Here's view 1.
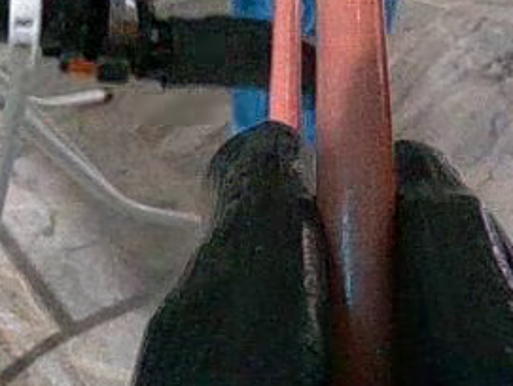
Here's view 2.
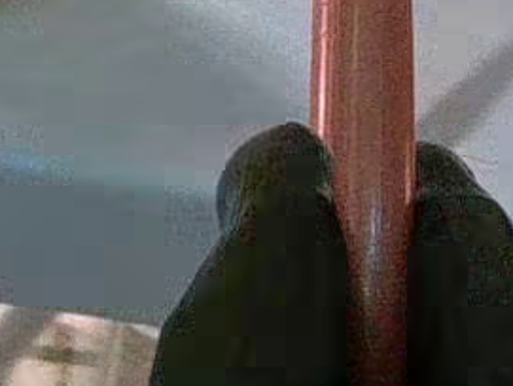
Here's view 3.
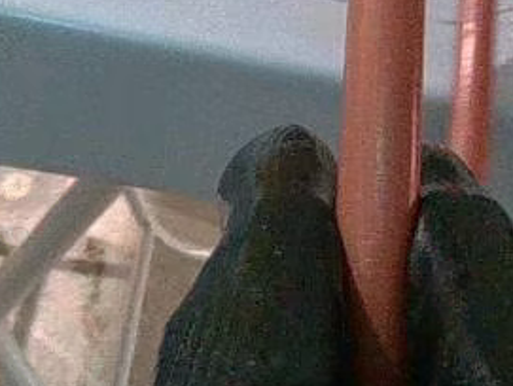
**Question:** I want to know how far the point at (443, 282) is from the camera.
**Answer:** About 6.7 cm.

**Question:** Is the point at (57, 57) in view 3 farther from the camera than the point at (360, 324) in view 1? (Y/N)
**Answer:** Y.

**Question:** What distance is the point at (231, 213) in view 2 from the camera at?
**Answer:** About 8.3 cm.

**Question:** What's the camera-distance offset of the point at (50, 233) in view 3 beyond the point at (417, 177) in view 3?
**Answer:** About 38.0 cm.

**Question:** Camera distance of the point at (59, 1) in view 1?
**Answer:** About 28.1 cm.

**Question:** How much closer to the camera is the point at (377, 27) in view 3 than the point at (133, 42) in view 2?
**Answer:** 9.7 cm.

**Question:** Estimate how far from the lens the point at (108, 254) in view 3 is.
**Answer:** About 108.1 cm.

